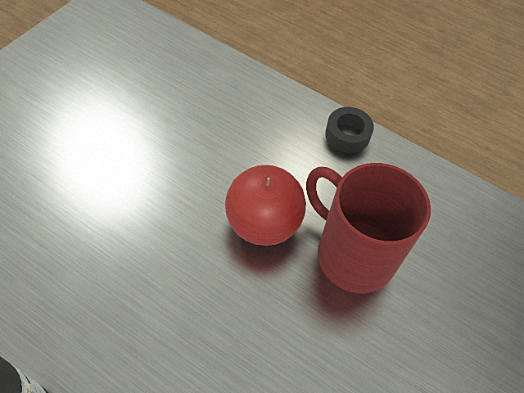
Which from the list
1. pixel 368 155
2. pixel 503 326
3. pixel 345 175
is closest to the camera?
pixel 345 175

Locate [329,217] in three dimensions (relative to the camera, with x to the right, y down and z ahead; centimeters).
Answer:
(6.0, 1.8, 45.9)

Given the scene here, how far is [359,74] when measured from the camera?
6.214ft

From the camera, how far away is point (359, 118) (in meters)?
0.59

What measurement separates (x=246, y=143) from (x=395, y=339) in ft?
0.86

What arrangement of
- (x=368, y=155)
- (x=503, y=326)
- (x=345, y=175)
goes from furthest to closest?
(x=368, y=155)
(x=503, y=326)
(x=345, y=175)

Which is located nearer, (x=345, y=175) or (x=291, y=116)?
(x=345, y=175)

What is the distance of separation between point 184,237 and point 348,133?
227 mm

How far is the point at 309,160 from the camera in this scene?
0.58m

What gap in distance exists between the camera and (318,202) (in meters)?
0.51

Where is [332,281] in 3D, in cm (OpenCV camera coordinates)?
(6.8, 8.2, 50.4)

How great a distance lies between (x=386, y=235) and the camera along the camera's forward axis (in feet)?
1.74

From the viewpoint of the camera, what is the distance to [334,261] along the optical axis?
0.47 meters

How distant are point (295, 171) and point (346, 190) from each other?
11.0 cm

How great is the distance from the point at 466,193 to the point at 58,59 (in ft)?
1.67

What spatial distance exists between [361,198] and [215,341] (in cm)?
19.1

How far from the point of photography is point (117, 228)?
0.52 metres

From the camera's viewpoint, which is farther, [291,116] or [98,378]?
[291,116]

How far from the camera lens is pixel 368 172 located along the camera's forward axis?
461 millimetres

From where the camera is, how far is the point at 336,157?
586 millimetres

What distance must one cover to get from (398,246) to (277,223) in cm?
11.1

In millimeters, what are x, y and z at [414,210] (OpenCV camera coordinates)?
(135, 13, 461)
